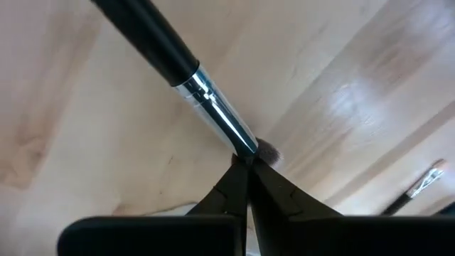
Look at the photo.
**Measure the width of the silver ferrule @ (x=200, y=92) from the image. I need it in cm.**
1.1 centimeters.

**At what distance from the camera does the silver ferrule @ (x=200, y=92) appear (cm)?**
8.0 centimeters.

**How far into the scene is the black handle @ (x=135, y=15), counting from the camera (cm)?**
6.1 centimeters.

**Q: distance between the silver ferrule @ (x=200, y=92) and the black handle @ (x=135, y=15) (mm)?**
30 millimeters.

